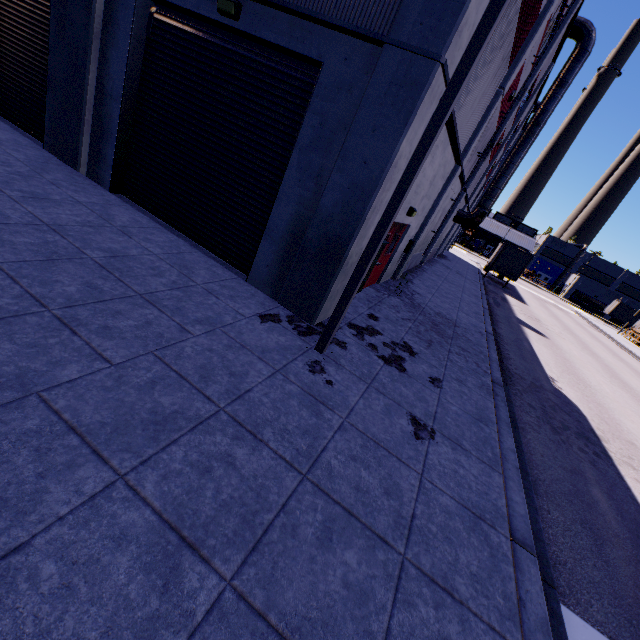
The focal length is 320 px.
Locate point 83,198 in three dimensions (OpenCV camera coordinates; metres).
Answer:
(-5.51, -2.83, 7.45)

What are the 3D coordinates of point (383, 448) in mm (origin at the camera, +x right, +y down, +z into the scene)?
(886, 1793, 4465)

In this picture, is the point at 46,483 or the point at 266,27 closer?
the point at 46,483

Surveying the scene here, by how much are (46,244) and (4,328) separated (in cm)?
238

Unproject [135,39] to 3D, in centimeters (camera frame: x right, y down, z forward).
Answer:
(-426, -647, 739)

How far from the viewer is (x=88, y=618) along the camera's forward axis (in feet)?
6.57

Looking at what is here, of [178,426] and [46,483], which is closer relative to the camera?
[46,483]

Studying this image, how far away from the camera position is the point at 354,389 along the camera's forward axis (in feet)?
17.7

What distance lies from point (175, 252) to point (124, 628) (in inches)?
251

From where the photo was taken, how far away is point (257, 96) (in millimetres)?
6711

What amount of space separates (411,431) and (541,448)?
402cm

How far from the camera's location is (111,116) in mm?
8109

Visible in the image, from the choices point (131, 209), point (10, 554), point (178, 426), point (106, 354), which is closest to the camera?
point (10, 554)

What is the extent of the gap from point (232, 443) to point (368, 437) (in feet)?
6.42

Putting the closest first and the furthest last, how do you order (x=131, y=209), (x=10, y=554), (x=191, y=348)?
(x=10, y=554) < (x=191, y=348) < (x=131, y=209)

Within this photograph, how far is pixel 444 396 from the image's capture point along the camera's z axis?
21.5ft

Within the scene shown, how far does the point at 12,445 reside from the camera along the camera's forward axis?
2627 mm

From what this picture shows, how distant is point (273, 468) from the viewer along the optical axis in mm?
3463

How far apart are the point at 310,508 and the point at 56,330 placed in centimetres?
359

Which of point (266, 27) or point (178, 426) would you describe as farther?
point (266, 27)

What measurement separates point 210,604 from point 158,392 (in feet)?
6.98

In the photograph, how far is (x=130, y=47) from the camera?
739 centimetres

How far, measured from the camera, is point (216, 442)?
344 cm
